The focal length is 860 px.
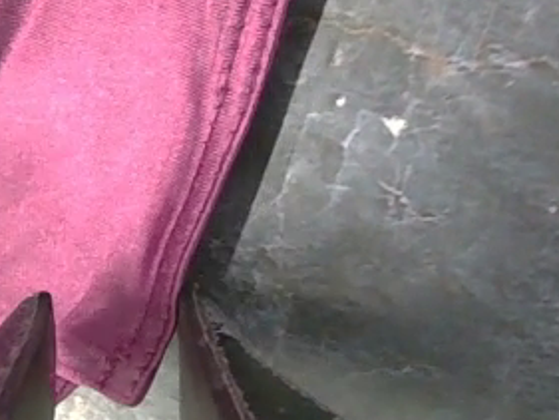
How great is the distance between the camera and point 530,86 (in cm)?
12.8

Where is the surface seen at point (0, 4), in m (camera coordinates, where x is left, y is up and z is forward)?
(0.050, 0.037, 0.148)

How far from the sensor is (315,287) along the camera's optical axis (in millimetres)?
145

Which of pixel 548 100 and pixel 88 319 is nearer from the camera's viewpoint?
pixel 548 100

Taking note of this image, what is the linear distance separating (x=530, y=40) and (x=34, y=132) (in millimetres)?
84

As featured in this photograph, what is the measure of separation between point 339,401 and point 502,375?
0.027 meters

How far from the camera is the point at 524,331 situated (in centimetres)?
13.6

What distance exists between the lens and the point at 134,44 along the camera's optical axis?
0.142m

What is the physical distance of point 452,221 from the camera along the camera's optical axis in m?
0.135

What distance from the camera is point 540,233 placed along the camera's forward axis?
132 millimetres

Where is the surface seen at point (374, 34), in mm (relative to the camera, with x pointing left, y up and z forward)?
(-14, 26, 133)

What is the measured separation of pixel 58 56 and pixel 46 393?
0.060 metres

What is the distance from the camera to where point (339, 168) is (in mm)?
139

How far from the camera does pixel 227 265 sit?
15.0 centimetres

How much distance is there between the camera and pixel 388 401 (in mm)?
145

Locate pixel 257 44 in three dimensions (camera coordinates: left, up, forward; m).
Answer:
(0.004, 0.026, 0.135)

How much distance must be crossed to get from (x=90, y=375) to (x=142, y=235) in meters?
0.030

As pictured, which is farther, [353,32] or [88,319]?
[88,319]

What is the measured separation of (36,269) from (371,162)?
0.218 ft
